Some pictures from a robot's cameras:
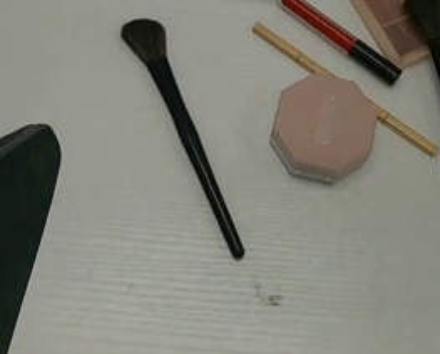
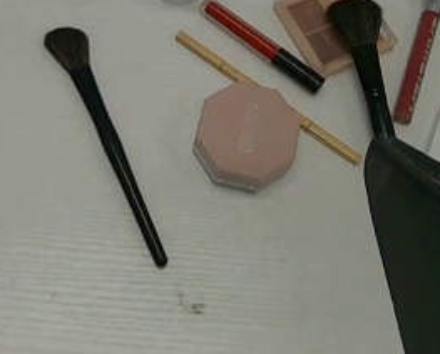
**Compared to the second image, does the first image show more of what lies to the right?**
No

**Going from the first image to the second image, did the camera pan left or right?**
Right

